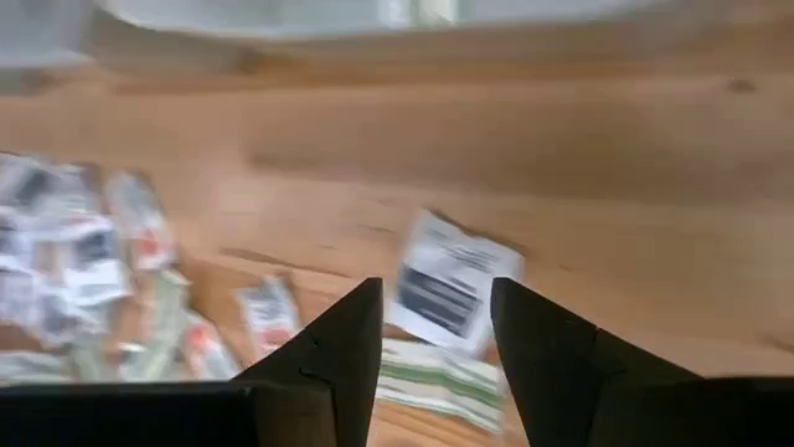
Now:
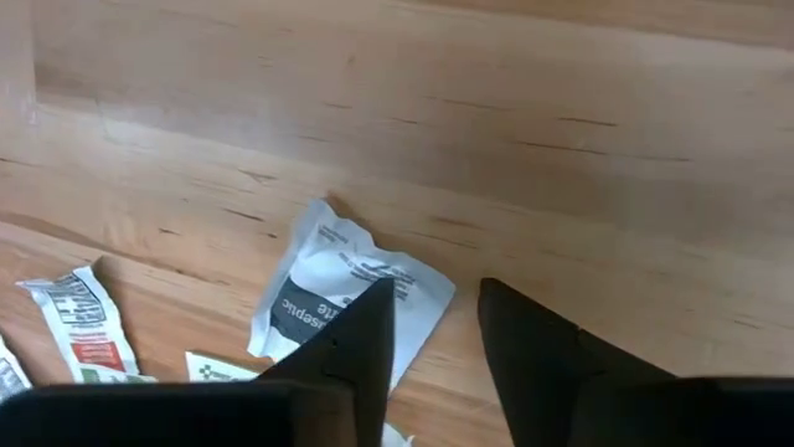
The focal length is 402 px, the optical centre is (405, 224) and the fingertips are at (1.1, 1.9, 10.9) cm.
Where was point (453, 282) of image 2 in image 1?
[522, 255]
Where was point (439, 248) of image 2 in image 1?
[509, 233]
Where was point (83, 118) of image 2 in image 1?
[278, 180]
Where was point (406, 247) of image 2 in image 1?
[486, 235]
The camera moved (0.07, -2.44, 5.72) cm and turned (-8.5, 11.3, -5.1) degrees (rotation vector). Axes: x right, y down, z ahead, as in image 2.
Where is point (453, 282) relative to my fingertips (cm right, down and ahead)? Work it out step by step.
Match in image 1: (522, 255)
Lens distortion: small
With the camera's turn undone = (522, 255) rotated by (8.5, -11.3, 5.1) degrees = (439, 202)
Disparity in y = 202 - 282 = -80 px
Pixels from centre = 202 - 224 = -22 px
Depth = (focal length * move down - pixels from centre * move ahead) / disparity = (402 * (-2.44) - (-22) * 5.72) / (-80) = (-980.88 - (-125.84)) / (-80) = -855.04 / (-80) = 10.7 cm
Right of the camera = (x - centre x) * depth / focal length = (453 - 405) * 10.7 / 402 = 1.3 cm
Down from the camera = (y - centre y) * depth / focal length = (282 - 224) * 10.7 / 402 = 1.5 cm
Offset = (right, down, depth) - fingertips = (1.3, 1.5, 10.7) - (1.1, 1.9, 10.9) = (0.2, -0.4, -0.2) cm
Is that point where the fingertips would close? yes
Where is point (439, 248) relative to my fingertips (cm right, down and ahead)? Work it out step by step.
Match in image 1: (509, 233)
Lens distortion: small
With the camera's turn undone = (509, 233) rotated by (8.5, -11.3, 5.1) degrees = (429, 179)
Disparity in y = 179 - 248 = -69 px
Pixels from centre = 179 - 224 = -45 px
Depth = (focal length * move down - pixels from centre * move ahead) / disparity = (402 * (-2.44) - (-45) * 5.72) / (-69) = (-980.88 - (-257.4)) / (-69) = -723.48 / (-69) = 10.5 cm
Right of the camera = (x - centre x) * depth / focal length = (439 - 405) * 10.5 / 402 = 0.9 cm
Down from the camera = (y - centre y) * depth / focal length = (248 - 224) * 10.5 / 402 = 0.6 cm
Offset = (right, down, depth) - fingertips = (0.9, 0.6, 10.5) - (1.1, 1.9, 10.9) = (-0.2, -1.3, -0.4) cm
Is that point where the fingertips would close? maybe
